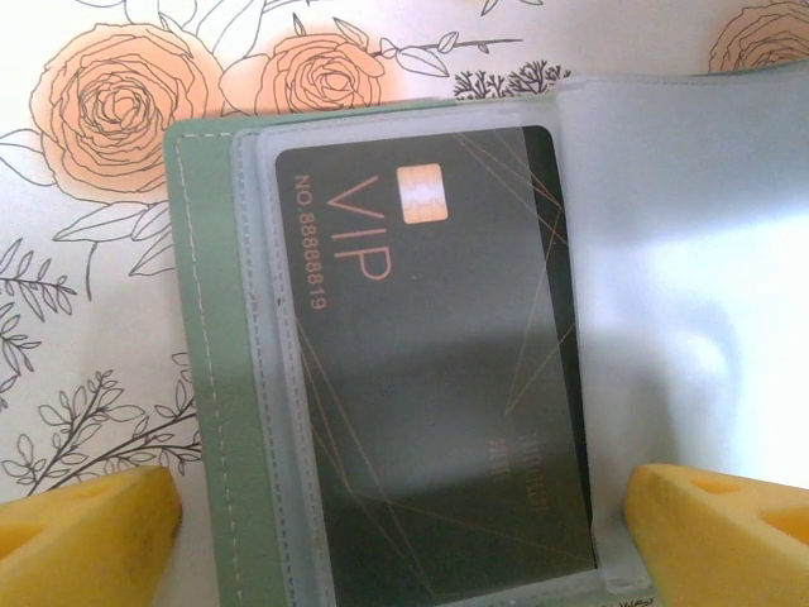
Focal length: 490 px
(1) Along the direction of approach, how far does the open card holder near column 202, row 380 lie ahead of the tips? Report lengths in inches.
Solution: approx. 0.3 inches
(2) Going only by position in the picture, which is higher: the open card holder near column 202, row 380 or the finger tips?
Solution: the open card holder near column 202, row 380
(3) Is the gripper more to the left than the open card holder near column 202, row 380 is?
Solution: no
